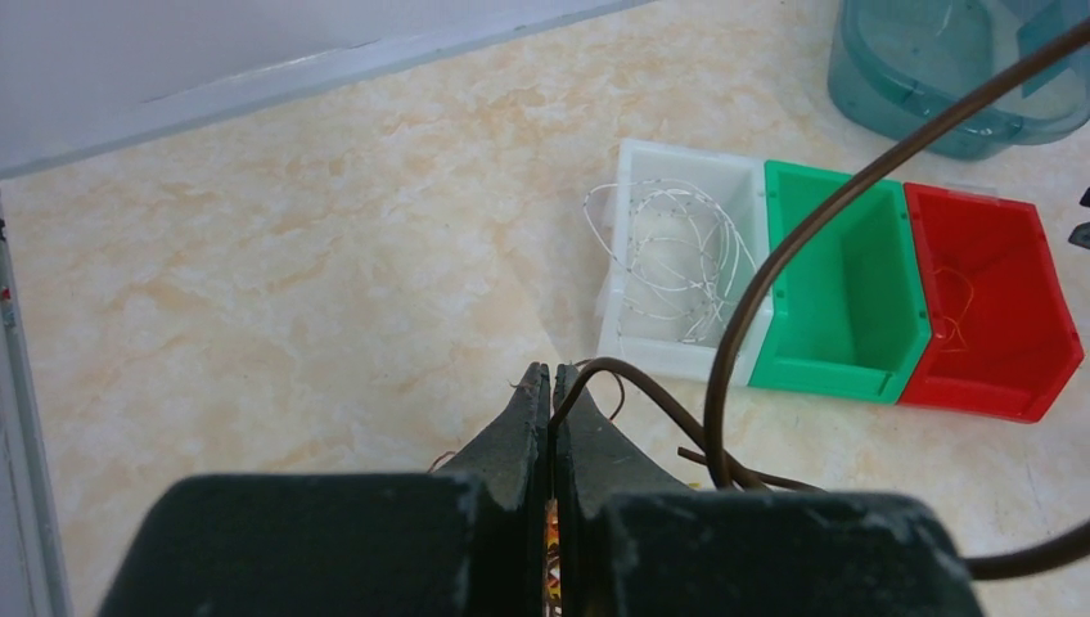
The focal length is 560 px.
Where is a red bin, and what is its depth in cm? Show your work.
Location: (1000, 359)
Edges: (990, 414), (995, 200)
Apparent size = sqrt((995 - 990)**2 + (414 - 200)**2) = 214 px
Actual size ~ 18.1 cm
Distance = focal length * actual size / apparent size = 560 * 18.1 / 214 = 47.4 cm
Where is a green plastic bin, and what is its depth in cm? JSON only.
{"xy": [850, 330], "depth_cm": 48.6}
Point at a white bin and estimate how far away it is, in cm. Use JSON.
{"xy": [638, 339], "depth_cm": 41.8}
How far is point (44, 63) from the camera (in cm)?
43.7
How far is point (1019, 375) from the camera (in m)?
0.449
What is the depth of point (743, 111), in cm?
58.4
